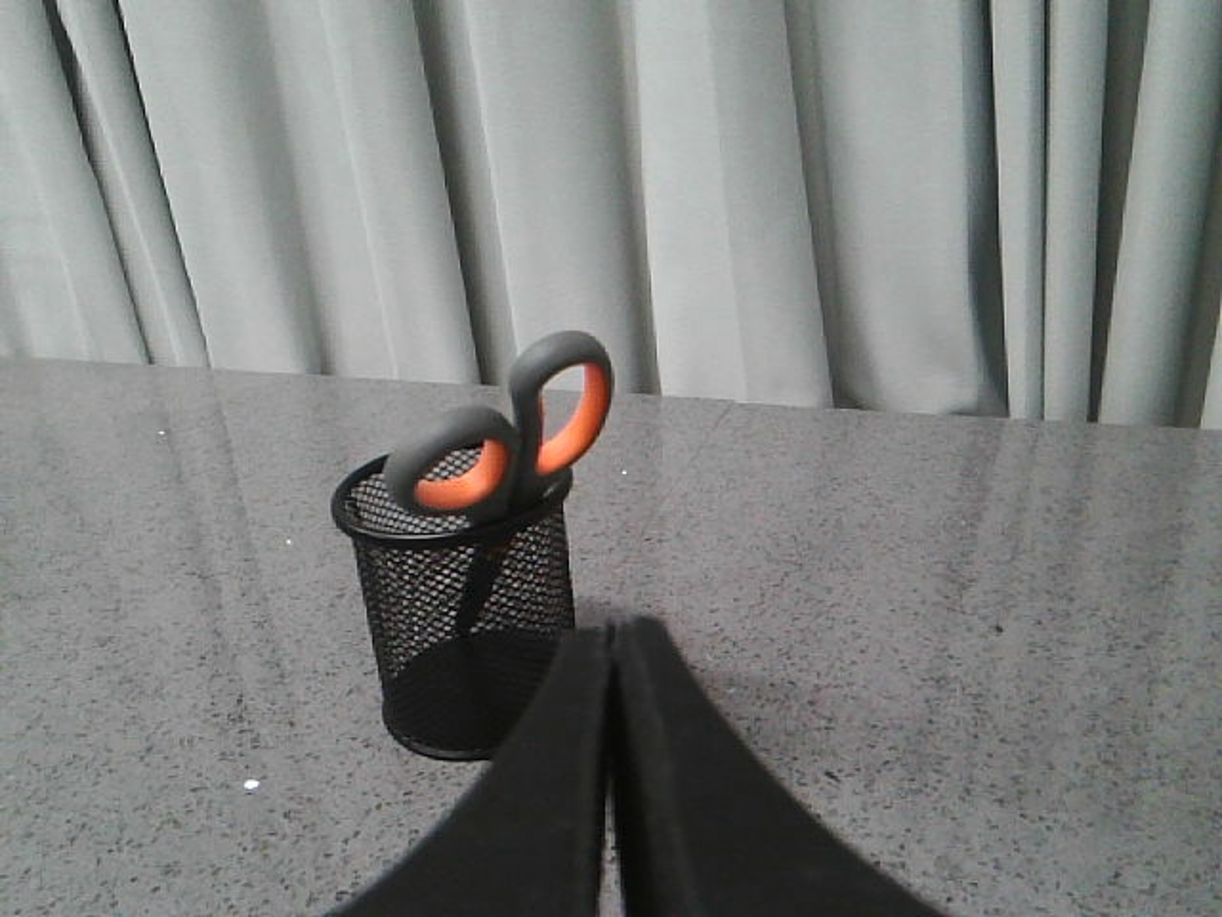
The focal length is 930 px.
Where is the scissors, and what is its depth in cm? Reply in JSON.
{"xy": [516, 469], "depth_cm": 30.0}
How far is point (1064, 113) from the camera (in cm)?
55.0
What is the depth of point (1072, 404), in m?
0.615
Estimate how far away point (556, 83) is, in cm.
64.4
